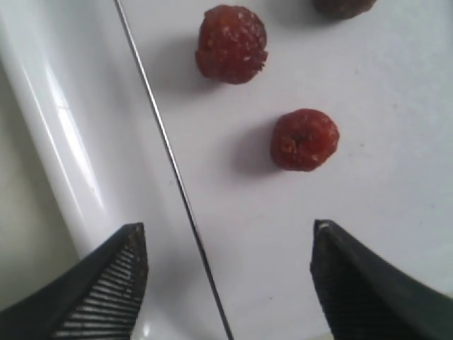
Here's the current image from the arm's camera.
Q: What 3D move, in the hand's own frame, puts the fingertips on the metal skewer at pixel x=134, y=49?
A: 3.8 cm left, 6.2 cm up and 4.5 cm forward
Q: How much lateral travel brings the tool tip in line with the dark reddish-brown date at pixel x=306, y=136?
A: 2.8 cm right
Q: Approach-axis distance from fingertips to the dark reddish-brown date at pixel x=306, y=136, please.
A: 2.2 cm
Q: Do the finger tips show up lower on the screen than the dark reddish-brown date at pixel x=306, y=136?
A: yes
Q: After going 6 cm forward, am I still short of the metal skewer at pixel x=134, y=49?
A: no
